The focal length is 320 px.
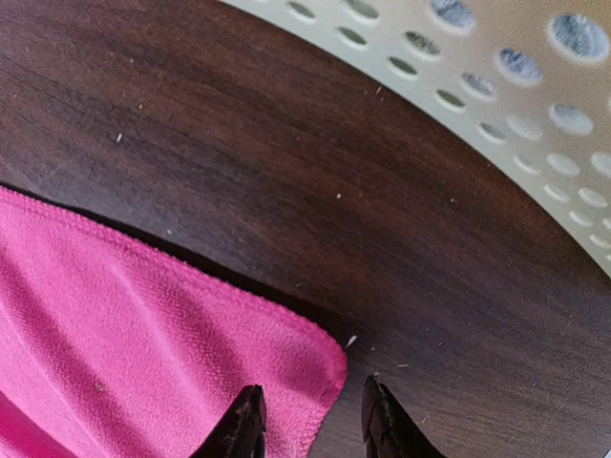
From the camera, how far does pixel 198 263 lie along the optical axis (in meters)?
0.101

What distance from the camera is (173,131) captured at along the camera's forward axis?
3.76 inches

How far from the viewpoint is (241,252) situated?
0.331ft

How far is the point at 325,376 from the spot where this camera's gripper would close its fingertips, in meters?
0.012

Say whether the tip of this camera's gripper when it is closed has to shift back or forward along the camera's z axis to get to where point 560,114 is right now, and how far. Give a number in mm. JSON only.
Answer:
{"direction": "back", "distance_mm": 46}

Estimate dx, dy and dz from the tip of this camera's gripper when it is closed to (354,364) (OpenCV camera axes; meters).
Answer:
(0.014, -0.006, 0.015)

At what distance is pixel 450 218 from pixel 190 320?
92 mm

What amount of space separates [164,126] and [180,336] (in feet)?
0.230

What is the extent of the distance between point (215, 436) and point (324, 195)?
0.074 metres

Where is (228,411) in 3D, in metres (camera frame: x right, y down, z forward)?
(-0.022, 0.049, 0.074)

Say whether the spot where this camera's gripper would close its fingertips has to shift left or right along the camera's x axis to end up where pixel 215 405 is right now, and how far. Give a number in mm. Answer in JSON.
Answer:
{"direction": "left", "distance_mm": 36}

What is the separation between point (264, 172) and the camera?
0.098 m

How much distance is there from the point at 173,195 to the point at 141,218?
0.015 m

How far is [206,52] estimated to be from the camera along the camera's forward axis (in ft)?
0.302

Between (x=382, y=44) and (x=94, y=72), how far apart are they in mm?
101

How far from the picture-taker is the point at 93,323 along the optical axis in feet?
0.334

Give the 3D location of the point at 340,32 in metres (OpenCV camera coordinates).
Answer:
(0.008, -0.050, 0.072)

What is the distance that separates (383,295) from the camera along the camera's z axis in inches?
4.07

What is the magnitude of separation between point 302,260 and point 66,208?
3.61 inches

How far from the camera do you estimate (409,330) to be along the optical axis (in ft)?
0.346

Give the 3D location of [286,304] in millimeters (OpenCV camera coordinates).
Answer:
(-8, 25, 104)

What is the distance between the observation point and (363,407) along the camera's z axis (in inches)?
4.11
